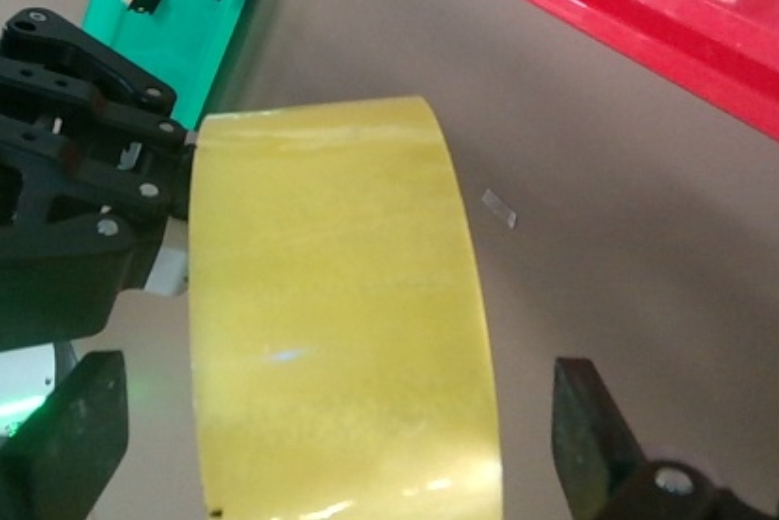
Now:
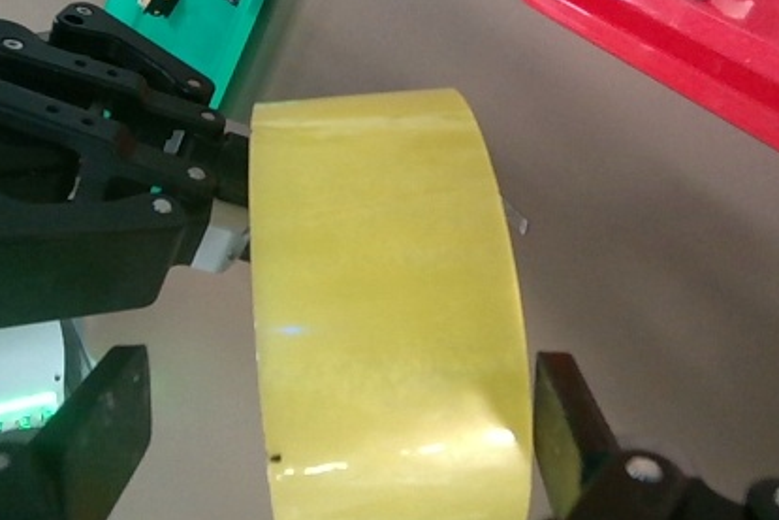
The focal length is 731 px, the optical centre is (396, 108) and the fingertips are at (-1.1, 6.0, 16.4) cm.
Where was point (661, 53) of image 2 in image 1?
[650, 40]
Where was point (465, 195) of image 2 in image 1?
[428, 216]
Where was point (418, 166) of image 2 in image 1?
[377, 185]
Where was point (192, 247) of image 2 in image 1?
[144, 270]
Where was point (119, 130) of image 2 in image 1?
[64, 146]
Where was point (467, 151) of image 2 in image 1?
[432, 167]
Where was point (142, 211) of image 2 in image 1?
[83, 234]
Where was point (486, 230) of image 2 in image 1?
[450, 255]
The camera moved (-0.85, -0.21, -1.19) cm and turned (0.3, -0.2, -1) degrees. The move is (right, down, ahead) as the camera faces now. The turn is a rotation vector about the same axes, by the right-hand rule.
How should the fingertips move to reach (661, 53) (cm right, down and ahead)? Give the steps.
Match in image 1: (650, 40)
Lens distortion: small
Corrected for the turn = (650, 40) rotated by (-0.3, 0.2, 1) degrees = (654, 48)
Disparity in x = 654 - 661 = -7 px, too small to triangulate
Depth ≈ 37.2 cm
Right of the camera = (x - centre x) * depth / focal length = (661 - 396) * 37.2 / 731 = 13.5 cm
Down from the camera = (y - centre y) * depth / focal length = (53 - 108) * 37.2 / 731 = -2.8 cm
From the fingertips = (right, down, depth) - fingertips = (13.5, -2.8, 37.2) - (-1.1, 6.0, 16.4) = (14.6, -8.8, 20.8) cm
If I closed now, would that point be between the fingertips? no
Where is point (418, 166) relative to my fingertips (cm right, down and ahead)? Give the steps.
Match in image 1: (377, 185)
Lens distortion: small
Corrected for the turn = (377, 185) rotated by (-0.3, 0.2, 1) degrees = (378, 189)
Disparity in x = 378 - 418 = -40 px
Pixels from centre = 378 - 396 = -18 px
Depth = (focal length * move right - pixels from centre * move ahead) / disparity = (731 * (-0.85) - (-18) * (-1.19)) / (-40) = (-621.35 - 21.42) / (-40) = -642.77 / (-40) = 16.1 cm
Right of the camera = (x - centre x) * depth / focal length = (418 - 396) * 16.1 / 731 = 0.5 cm
Down from the camera = (y - centre y) * depth / focal length = (166 - 108) * 16.1 / 731 = 1.3 cm
From the fingertips = (right, down, depth) - fingertips = (0.5, 1.3, 16.1) - (-1.1, 6.0, 16.4) = (1.6, -4.7, -0.3) cm
If I closed now, would that point be between the fingertips? no
